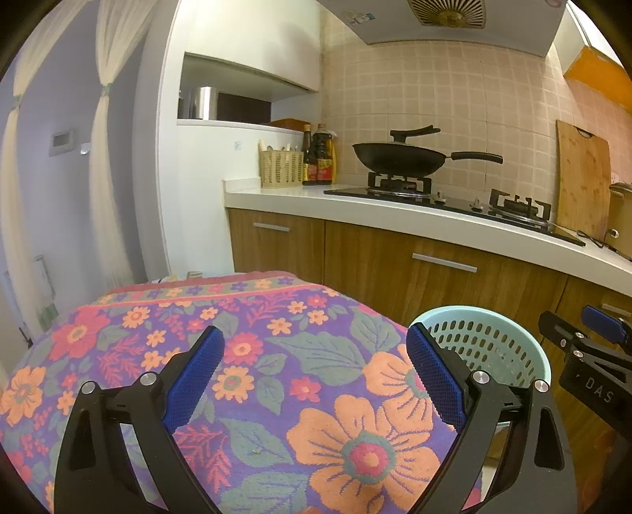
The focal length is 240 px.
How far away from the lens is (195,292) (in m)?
0.348

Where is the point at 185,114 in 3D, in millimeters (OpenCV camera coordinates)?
(-453, -510, 646)

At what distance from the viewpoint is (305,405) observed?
177mm

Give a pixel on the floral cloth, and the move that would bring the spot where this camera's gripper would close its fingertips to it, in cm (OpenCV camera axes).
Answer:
(276, 356), offset (-4.0, 6.1, 10.2)

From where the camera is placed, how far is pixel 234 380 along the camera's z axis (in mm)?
199

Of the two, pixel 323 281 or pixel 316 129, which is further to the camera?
pixel 316 129

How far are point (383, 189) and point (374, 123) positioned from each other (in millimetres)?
470

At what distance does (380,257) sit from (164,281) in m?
0.451

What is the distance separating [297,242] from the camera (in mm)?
658

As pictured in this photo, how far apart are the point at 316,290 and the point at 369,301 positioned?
269 mm

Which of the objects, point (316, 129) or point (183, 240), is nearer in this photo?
point (183, 240)

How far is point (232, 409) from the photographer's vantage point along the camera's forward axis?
16.8 cm

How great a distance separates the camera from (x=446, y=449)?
12.1 centimetres

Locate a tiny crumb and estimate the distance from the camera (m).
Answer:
(256, 451), 0.133 m

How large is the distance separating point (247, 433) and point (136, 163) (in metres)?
0.909

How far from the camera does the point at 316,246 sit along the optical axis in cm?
62.5

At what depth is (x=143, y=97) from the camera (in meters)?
0.523

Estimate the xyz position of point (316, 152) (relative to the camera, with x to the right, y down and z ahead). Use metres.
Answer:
(0.005, -0.479, 0.993)

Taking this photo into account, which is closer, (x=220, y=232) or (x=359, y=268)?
(x=359, y=268)
